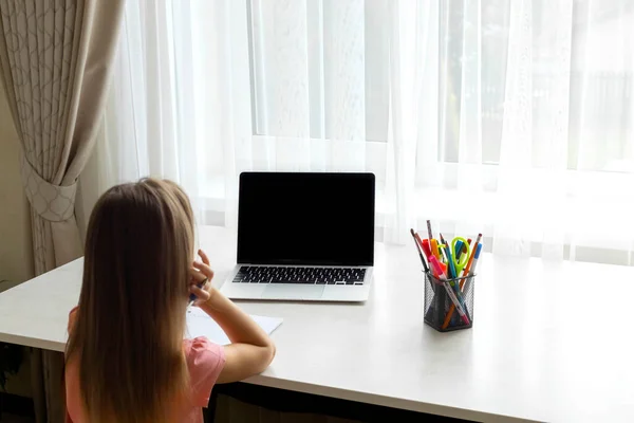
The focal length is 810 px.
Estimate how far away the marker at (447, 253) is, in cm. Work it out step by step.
Edges: (442, 234), (452, 278)
Physical span across the view ≈ 8.3 cm
Apparent span = √((452 − 442)² + (278 − 234)²) = 45 px
Distance = focal length × physical span ÷ apparent span = 810 × 8.3 ÷ 45 = 149.4 cm
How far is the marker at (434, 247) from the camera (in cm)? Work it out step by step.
Edges: (433, 238), (437, 259)
Physical span across the view ≈ 3.9 cm
Apparent span = √((437 − 433)² + (259 − 238)²) = 21 px
Distance = focal length × physical span ÷ apparent span = 810 × 3.9 ÷ 21 = 150.4 cm
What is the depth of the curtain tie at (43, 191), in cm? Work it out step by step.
Edges: (21, 155), (68, 219)
Physical span across the view ≈ 22.4 cm
Apparent span = √((68 − 21)² + (219 − 155)²) = 79 px
Distance = focal length × physical span ÷ apparent span = 810 × 22.4 ÷ 79 = 229.7 cm
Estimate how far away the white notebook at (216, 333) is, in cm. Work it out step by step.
Edges: (186, 312), (281, 324)
Physical span across the view ≈ 17.9 cm
Apparent span = √((281 − 186)² + (324 − 312)²) = 96 px
Distance = focal length × physical span ÷ apparent span = 810 × 17.9 ÷ 96 = 151.0 cm
